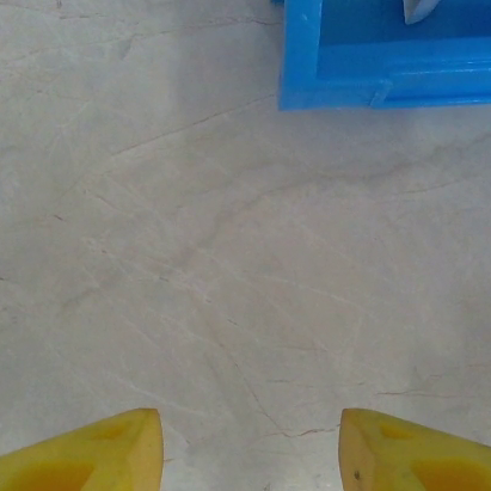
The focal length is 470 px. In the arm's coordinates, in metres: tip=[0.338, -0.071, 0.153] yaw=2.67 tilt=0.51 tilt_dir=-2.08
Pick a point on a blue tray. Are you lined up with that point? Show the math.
Blue tray: pixel (344, 31)
Spot straight below the gripper: (243, 344)
Offset right in the image: about 0.050 m
Offset up in the image: about 0.150 m
Image right, in the arm's axes = (cos(yaw), sin(yaw)) = (cos(2.67), sin(2.67)) = (-0.891, 0.454)
Image up, in the arm's axes = (-sin(yaw), cos(yaw)) = (-0.454, -0.891)
Move = offset right * image right + offset up * image up = 0.050 * (-0.891, 0.454) + 0.150 * (-0.454, -0.891) = (-0.113, -0.111) m
New position = tip + move = (0.338, -0.071) + (-0.113, -0.111) = (0.225, -0.182) m
Distance to move = sqrt((-0.113)^2 + (-0.111)^2) = 0.158 m
Lined up (within 0.02 m)? 0.158 >= 0.02, so no
